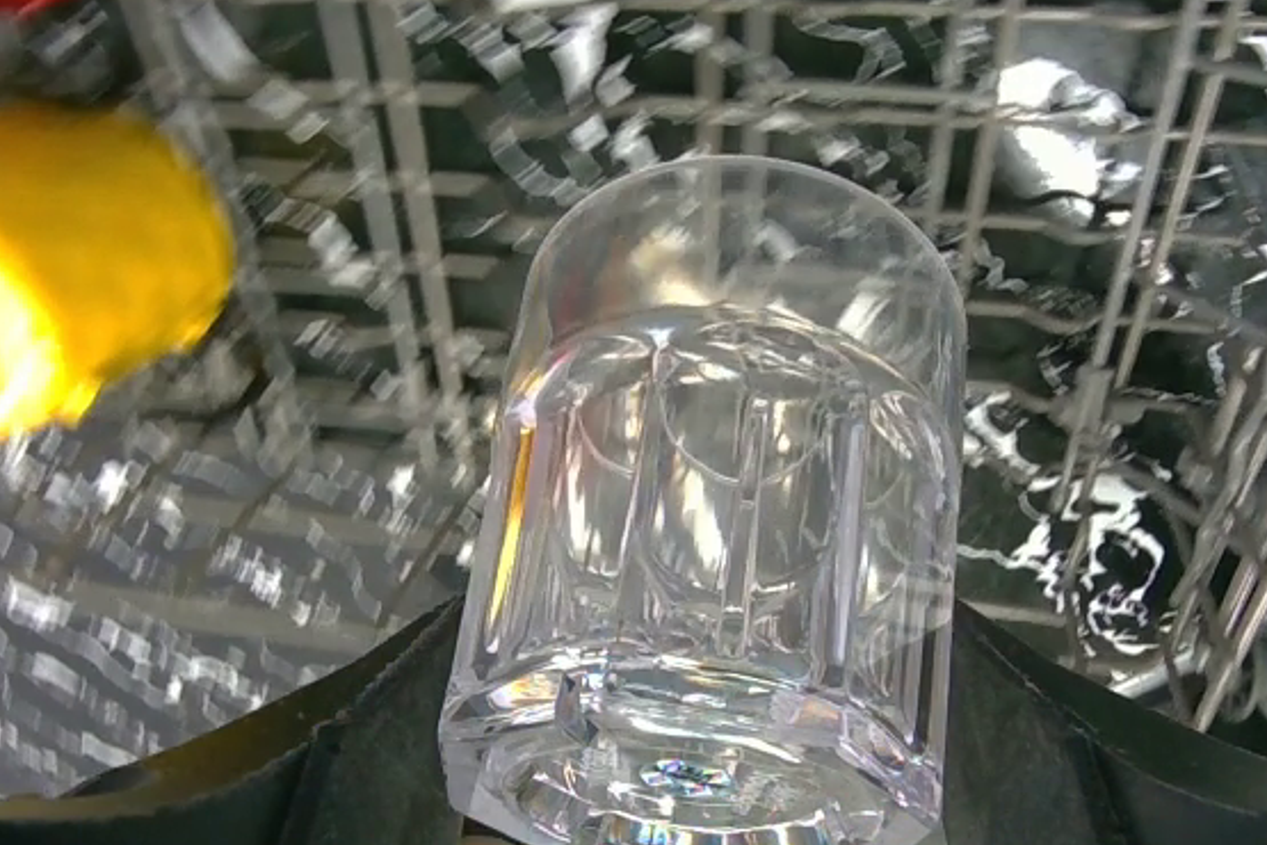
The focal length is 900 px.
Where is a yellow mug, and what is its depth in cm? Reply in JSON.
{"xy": [101, 234], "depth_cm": 27.2}
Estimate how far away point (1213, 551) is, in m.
0.26
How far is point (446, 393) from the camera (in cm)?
35.6
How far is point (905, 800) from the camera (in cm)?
11.3
